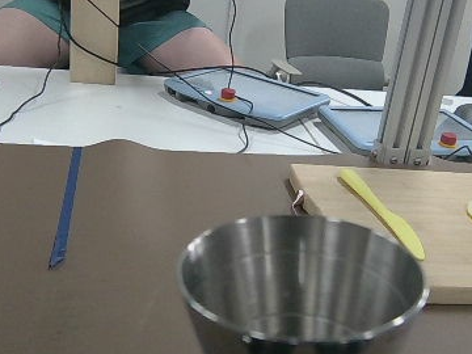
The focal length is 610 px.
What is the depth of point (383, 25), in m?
2.395
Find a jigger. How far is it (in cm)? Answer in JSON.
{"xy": [304, 303], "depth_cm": 14.8}
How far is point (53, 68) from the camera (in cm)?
140.9
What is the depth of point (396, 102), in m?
0.733
